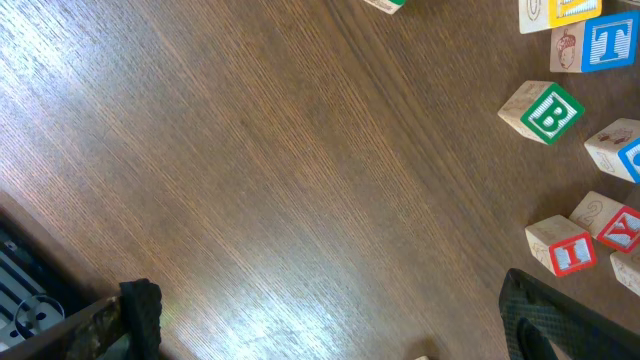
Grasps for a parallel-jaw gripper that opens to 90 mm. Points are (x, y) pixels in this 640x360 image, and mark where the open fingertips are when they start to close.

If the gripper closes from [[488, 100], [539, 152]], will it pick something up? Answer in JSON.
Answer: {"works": true}

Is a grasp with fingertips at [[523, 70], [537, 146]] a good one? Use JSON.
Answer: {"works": true}

